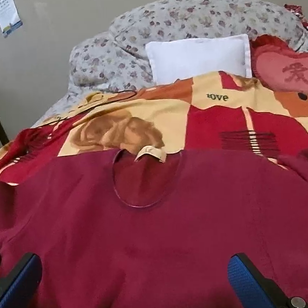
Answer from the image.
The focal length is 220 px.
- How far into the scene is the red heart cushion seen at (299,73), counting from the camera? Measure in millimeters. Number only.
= 678
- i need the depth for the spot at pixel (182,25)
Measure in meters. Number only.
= 0.825
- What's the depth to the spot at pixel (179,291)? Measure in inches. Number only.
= 7.0
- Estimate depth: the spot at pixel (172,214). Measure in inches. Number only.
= 9.9
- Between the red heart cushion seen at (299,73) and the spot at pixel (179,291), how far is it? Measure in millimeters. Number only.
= 862
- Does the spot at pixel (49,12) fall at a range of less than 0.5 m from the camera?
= No.
